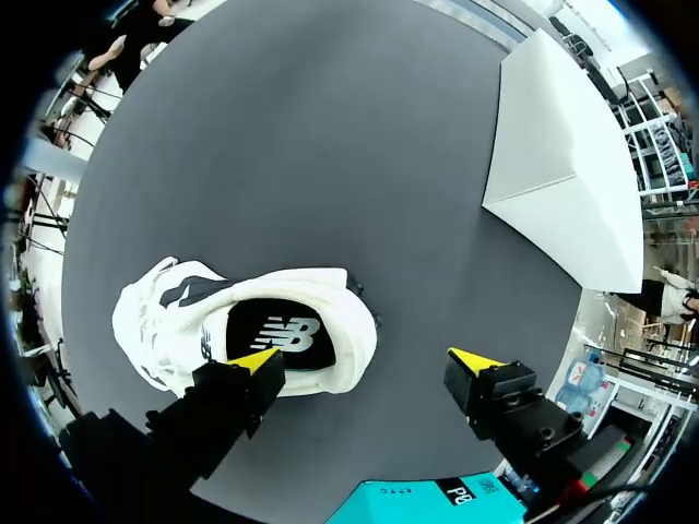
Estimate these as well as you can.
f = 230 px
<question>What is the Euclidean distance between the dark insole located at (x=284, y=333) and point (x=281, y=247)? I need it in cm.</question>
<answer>~8.3 centimetres</answer>
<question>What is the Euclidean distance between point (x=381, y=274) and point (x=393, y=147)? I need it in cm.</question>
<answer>~13.8 centimetres</answer>
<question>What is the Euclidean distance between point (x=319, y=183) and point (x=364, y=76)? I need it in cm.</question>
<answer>~16.6 centimetres</answer>
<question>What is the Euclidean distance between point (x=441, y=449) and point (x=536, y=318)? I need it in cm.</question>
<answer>~24.0 centimetres</answer>
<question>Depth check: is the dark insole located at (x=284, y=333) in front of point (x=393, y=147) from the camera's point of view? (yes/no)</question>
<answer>yes</answer>
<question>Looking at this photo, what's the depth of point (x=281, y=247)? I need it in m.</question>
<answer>It's roughly 0.208 metres from the lens.</answer>
